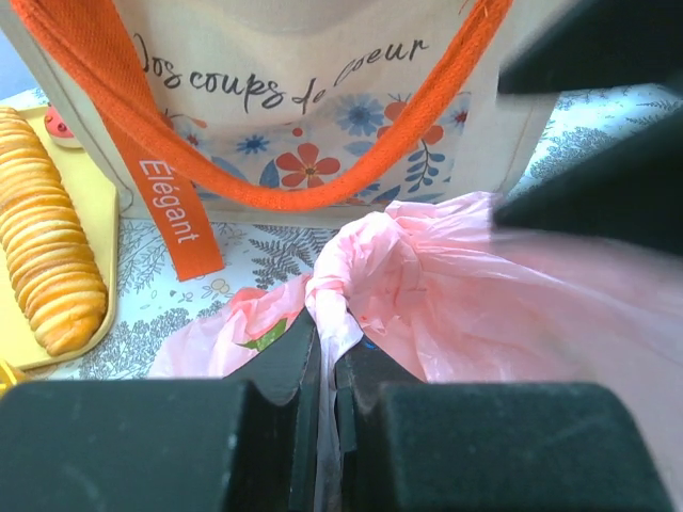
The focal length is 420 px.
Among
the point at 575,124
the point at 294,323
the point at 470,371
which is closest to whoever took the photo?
the point at 294,323

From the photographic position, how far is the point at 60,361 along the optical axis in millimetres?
303

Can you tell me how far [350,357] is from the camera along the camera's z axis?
0.09 m

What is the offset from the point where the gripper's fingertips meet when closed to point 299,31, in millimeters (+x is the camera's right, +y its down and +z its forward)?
(-12, -110, 18)

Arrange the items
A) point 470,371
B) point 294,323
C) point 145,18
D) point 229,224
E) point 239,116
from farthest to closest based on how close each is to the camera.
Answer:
point 229,224 → point 239,116 → point 145,18 → point 470,371 → point 294,323

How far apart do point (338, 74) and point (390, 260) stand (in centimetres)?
11.6

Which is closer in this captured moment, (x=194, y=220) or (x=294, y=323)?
(x=294, y=323)

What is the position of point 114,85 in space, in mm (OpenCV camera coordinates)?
(-103, -82, 196)

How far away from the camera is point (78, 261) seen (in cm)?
32.9

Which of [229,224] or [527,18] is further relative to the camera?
[229,224]

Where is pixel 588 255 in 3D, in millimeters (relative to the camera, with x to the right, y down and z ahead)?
(94, -2, 152)

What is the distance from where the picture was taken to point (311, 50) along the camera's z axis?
18.1cm

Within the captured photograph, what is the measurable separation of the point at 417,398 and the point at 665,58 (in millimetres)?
137

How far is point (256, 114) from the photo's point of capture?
0.23 meters

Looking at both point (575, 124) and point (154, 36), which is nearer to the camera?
point (154, 36)

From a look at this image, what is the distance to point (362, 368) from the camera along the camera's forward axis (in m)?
0.09

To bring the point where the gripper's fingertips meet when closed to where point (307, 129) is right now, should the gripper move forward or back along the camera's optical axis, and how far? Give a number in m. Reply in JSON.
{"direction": "forward", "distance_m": 0.113}

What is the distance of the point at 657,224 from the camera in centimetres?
9.3

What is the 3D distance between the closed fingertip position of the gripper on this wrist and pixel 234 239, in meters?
0.23

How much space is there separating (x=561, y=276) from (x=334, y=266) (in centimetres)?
8.7

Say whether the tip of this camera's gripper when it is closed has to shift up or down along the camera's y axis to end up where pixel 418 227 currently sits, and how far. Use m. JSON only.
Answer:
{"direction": "up", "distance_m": 0.029}

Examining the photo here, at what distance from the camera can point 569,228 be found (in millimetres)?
101

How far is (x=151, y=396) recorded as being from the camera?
33 millimetres

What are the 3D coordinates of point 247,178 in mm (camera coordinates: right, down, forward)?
(-59, -55, 285)

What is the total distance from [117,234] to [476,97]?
0.31 m

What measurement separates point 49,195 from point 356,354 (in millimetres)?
381

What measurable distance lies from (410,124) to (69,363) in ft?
0.97
